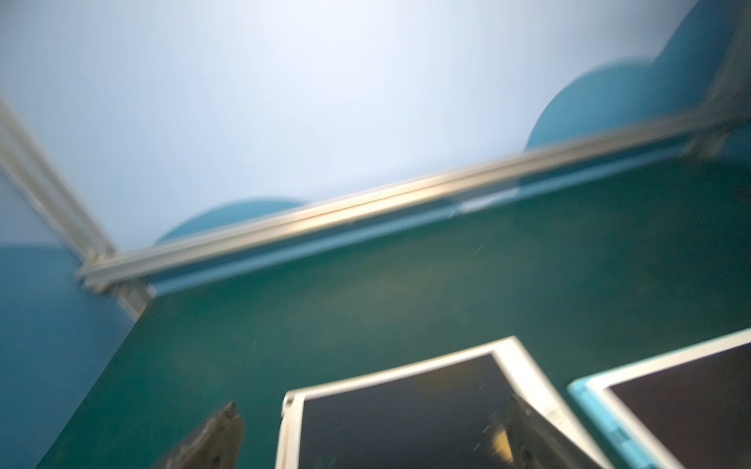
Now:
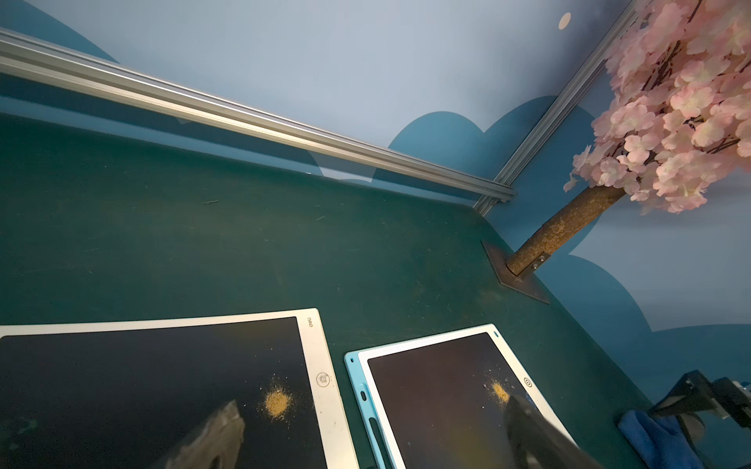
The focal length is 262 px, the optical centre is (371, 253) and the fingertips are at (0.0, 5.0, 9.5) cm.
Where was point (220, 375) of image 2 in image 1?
[443, 418]
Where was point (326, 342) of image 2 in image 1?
[541, 372]
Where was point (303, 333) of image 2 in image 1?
[508, 367]
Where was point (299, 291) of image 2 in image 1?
[487, 324]
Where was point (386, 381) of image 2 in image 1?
[646, 413]
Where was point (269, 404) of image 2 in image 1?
[499, 447]
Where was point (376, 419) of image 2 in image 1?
[659, 465]
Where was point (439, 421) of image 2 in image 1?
out of view
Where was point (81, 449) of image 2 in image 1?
out of view
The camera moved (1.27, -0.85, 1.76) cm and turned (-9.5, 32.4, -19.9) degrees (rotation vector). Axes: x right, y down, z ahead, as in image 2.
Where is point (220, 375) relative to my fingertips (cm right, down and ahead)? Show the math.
In image 1: (443, 418)
Lens distortion: small, but non-square pixels can throw off triangulation
Depth by eye ≈ 21.6 cm
Right of the camera ≈ -12.4 cm
Down from the camera ≈ 9.3 cm
Offset = (right, down, depth) − fingertips = (-12.4, 9.3, 21.6) − (0.0, 5.0, 9.5) = (-12.4, 4.3, 12.1) cm
Between the fingers? no
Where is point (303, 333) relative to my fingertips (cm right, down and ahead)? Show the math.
In image 1: (508, 367)
Lens distortion: small, but non-square pixels can throw off triangulation
Depth by eye ≈ 27.1 cm
Right of the camera ≈ -7.0 cm
Down from the camera ≈ 7.7 cm
Offset = (right, down, depth) − fingertips = (-7.0, 7.7, 27.1) − (0.0, 5.0, 9.5) = (-7.0, 2.7, 17.6) cm
Between the fingers? no
